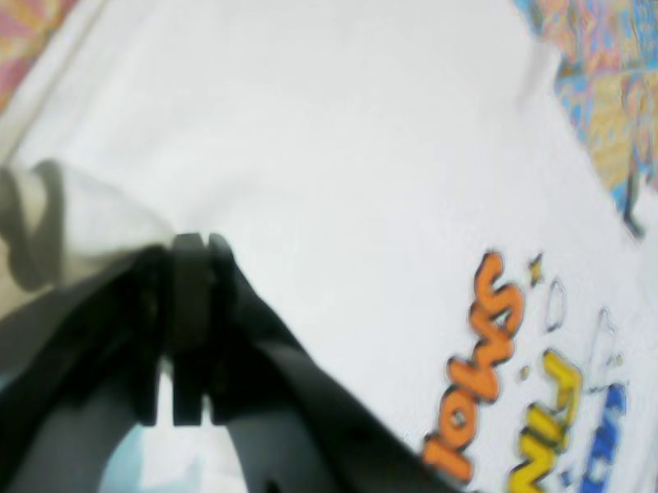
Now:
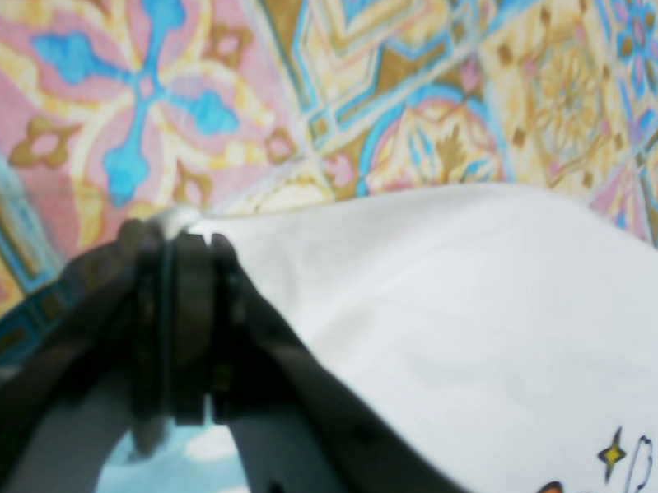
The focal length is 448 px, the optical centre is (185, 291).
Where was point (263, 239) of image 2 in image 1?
[313, 169]
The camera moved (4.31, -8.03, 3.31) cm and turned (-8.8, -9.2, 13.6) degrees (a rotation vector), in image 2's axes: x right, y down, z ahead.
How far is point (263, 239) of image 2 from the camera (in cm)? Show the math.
Same point in image 1: (313, 169)
Lens distortion: small
Without the rotation = (313, 169) rotated by (8.8, 9.2, -13.6) degrees = (360, 42)
Disparity in y = 42 - 239 = -197 px
Pixels from centre = 42 - 291 = -249 px
Depth = (focal length × move down - pixels from centre × move ahead) / disparity = (448 × (-8.03) - (-249) × 3.31) / (-197) = (-3597.44 - (-824.19)) / (-197) = -2773.25 / (-197) = 14.1 cm
